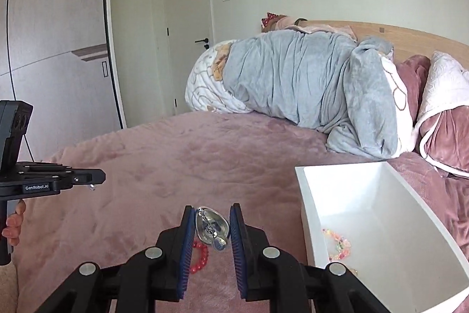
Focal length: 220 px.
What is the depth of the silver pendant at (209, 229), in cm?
12.9
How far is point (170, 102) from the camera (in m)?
2.760
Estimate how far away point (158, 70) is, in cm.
253.0
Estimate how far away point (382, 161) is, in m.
0.493
